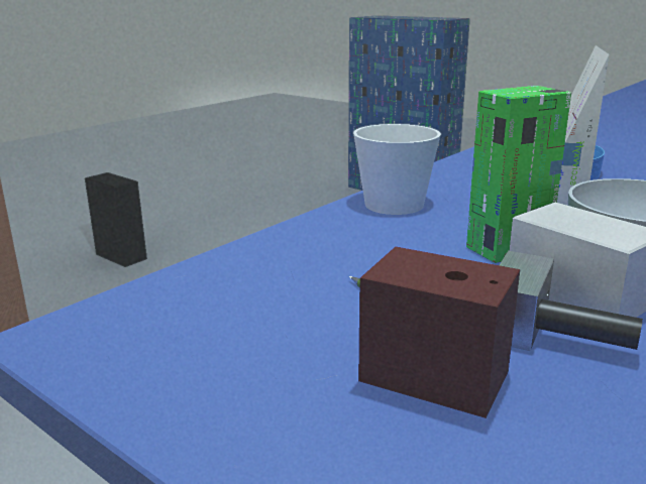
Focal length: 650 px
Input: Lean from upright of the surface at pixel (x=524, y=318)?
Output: 0 deg
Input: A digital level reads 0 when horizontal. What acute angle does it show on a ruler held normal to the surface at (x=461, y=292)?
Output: 89 deg
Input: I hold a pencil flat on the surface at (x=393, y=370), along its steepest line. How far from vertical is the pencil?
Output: 0 deg
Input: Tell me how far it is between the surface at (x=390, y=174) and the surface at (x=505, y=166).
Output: 5.8 in
